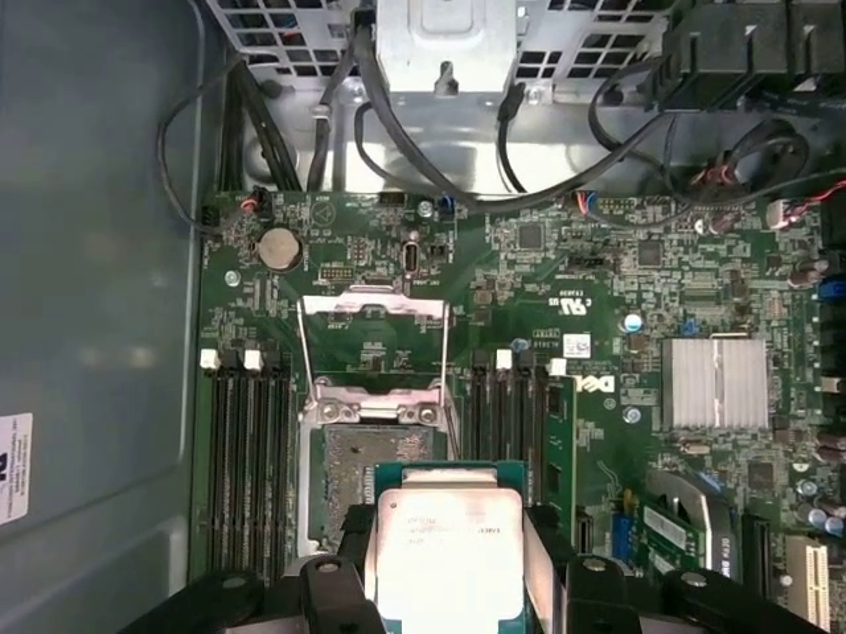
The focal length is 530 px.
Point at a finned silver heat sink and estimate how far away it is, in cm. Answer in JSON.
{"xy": [718, 383], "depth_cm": 24.0}
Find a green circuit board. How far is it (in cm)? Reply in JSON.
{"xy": [623, 284], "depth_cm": 25.4}
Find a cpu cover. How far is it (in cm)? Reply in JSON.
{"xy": [346, 304], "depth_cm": 25.5}
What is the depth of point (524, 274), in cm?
25.6
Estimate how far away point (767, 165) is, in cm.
26.3
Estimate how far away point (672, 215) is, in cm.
25.4
